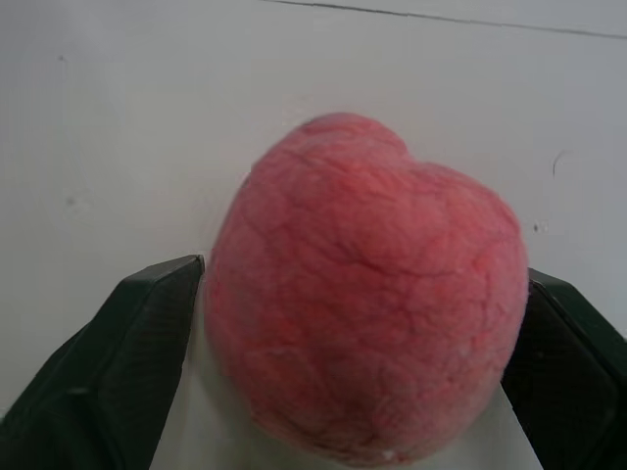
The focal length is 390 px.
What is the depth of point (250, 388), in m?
0.063
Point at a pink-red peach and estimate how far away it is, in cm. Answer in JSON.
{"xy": [362, 295], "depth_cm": 5.6}
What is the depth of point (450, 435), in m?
0.063
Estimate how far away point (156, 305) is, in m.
0.071
